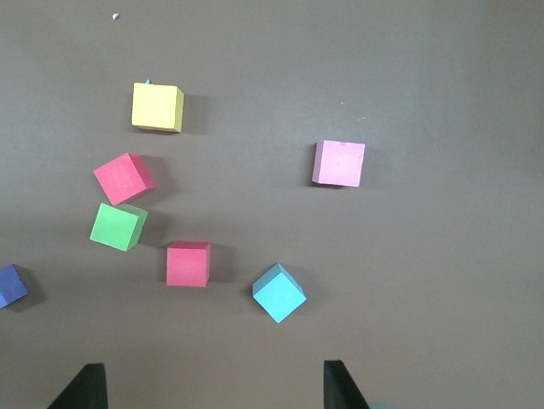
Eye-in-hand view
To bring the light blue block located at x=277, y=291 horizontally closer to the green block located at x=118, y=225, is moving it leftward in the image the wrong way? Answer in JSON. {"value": "no"}
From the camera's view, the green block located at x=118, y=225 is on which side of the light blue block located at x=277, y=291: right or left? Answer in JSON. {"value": "left"}
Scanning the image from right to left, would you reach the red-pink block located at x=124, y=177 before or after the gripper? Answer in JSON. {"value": "after"}
